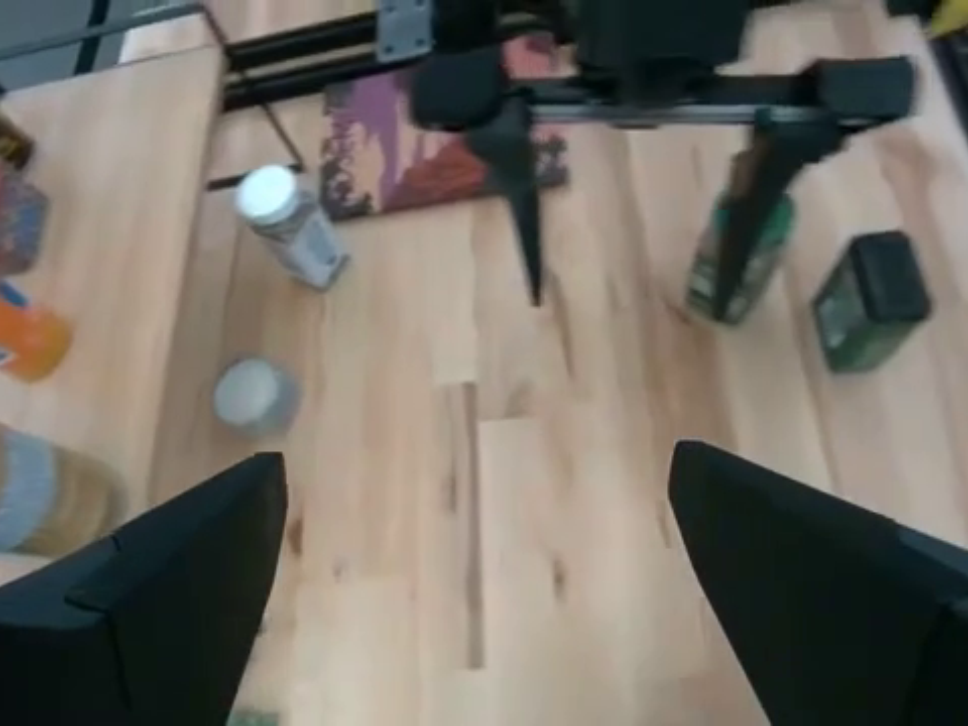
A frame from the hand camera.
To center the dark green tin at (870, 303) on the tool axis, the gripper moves 24.2 cm right and 3.4 cm down.
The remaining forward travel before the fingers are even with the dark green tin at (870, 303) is 26.0 cm.
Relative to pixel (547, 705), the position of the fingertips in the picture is higher.
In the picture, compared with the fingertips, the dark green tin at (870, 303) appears higher.
